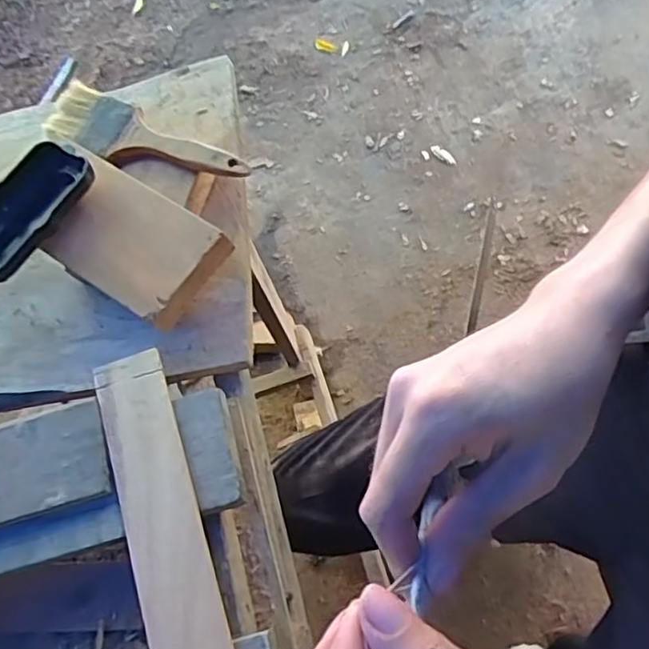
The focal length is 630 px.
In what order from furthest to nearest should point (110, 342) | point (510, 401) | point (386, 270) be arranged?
1. point (386, 270)
2. point (110, 342)
3. point (510, 401)

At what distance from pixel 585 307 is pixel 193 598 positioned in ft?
0.91

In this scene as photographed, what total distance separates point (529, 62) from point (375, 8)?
38.1 centimetres

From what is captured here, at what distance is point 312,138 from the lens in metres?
1.36

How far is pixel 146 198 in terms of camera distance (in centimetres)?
48.8

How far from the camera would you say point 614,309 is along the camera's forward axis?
0.27 metres

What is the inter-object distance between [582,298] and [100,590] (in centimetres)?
37.3

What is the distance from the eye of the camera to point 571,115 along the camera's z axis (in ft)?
4.25

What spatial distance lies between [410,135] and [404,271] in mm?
319

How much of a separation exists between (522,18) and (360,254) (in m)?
0.68

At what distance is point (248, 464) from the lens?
18.25 inches

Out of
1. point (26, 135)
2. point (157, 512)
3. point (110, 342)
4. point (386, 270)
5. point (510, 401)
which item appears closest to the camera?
point (510, 401)

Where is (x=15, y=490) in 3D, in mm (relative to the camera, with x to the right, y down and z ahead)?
(-199, 107, 415)

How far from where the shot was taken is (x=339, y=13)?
58.23 inches

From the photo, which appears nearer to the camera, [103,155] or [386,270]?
[103,155]

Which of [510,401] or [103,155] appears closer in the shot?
[510,401]

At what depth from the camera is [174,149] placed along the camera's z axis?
0.52 m

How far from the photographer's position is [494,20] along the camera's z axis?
4.663 ft

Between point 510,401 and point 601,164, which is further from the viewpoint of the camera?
point 601,164

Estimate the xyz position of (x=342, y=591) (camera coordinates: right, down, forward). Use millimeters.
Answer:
(29, 428, 994)

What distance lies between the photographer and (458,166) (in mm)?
1288

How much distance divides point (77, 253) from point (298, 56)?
1.12m

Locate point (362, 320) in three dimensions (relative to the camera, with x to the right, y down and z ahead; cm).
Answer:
(7.2, -0.7, 118.2)
